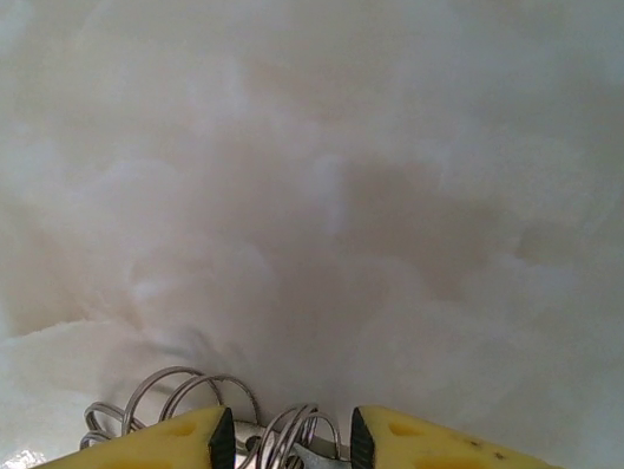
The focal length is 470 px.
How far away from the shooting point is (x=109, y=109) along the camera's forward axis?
102 millimetres

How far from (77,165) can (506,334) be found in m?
0.102

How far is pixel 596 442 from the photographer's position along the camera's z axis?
0.101 m

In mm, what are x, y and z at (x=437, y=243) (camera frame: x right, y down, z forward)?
(27, 2, 100)

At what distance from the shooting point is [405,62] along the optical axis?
0.099 meters

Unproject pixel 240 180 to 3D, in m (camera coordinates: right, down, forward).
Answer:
(-0.016, -0.012, 0.101)

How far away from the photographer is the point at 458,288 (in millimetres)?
100

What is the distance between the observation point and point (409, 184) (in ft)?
0.328

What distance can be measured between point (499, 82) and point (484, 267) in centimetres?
3.9

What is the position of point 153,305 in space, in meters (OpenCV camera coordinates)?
(-0.036, 0.016, 0.103)

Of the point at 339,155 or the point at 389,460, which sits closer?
the point at 389,460

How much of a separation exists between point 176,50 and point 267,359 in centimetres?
7.1

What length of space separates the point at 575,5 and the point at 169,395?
0.393 ft

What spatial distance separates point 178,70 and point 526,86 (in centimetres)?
7.3

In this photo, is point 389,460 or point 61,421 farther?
point 61,421

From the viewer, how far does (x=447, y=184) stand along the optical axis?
0.327 feet

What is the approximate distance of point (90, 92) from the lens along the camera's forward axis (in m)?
0.102

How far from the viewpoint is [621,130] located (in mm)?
98

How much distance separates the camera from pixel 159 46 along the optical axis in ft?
0.331

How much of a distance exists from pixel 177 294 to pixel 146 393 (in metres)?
0.025

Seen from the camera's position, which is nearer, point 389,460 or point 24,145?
point 389,460
